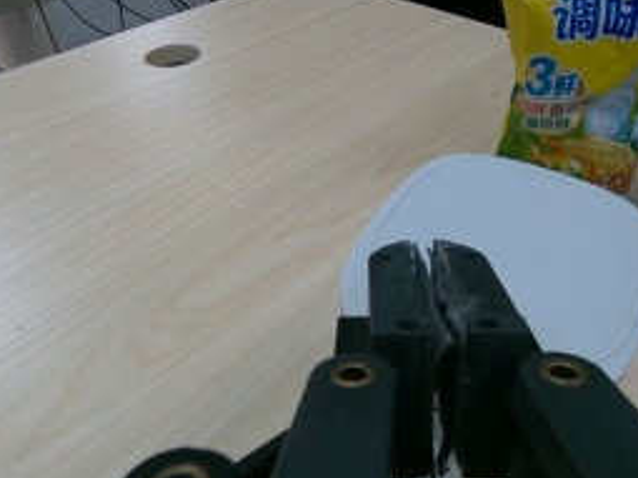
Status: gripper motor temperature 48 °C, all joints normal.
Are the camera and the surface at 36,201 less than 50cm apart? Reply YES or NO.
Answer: YES
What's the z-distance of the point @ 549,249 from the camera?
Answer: about 12.5cm
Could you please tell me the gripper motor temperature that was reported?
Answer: The reported gripper motor temperature is 48 °C.
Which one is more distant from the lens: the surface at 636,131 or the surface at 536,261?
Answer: the surface at 636,131
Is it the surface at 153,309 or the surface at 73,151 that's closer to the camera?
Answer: the surface at 153,309
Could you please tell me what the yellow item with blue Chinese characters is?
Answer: It is a printed packet that appears to hold seasoning.
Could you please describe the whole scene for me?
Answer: A black gripper with its jaws close together is seen over a light wood-grain table. Beneath and beyond it lies a flat, white, rounded object, with a colourful printed packet standing behind it at the upper right. There is a round hole in the tabletop towards the upper left, with some dark cables beyond the table's edge.
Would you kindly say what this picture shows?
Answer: The picture shows a black gripper above a wood-grain table with a flat white rounded object and a yellow packet on it.
